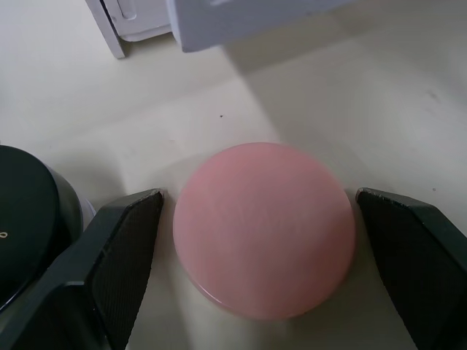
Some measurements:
<question>How wide is the pink makeup sponge where the fingers would close on it?</question>
<answer>About 2.0 inches</answer>
<question>Distance of the pink makeup sponge from the lens?</question>
<answer>About 3.2 inches</answer>
